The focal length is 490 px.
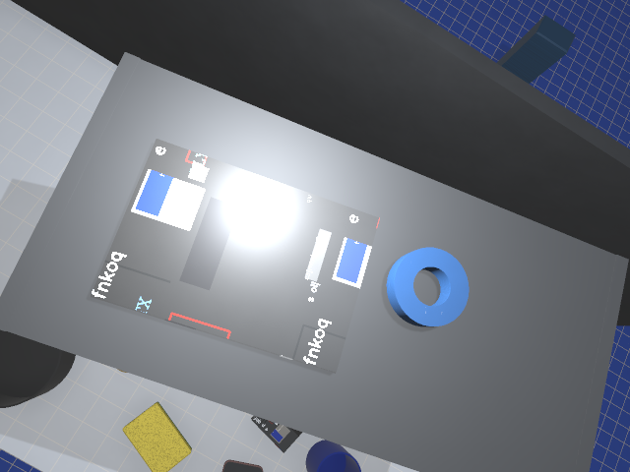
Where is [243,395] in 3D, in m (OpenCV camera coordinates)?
(-0.054, 0.121, 0.374)

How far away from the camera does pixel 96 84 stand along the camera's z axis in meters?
1.001

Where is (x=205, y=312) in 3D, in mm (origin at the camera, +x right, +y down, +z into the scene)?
(-83, 57, 372)

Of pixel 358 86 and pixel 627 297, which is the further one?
pixel 627 297

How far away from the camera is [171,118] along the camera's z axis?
0.405 metres

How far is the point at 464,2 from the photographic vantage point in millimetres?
2041

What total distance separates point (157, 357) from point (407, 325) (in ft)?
0.650

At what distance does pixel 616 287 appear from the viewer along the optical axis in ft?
1.482

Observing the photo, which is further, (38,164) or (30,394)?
(38,164)

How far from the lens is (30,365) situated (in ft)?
2.882

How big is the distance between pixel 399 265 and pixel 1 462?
1.556m

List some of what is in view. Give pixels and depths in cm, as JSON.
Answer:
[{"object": "sponge", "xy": [157, 439], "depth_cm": 87.3}, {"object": "book", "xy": [238, 257], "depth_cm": 38.4}]

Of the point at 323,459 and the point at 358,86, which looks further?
the point at 323,459

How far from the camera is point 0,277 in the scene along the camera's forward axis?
900 mm

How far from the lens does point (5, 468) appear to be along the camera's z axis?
1.429m

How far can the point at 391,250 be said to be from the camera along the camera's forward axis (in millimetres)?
419

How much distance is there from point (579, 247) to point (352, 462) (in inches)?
24.38

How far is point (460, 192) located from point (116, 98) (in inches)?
11.88
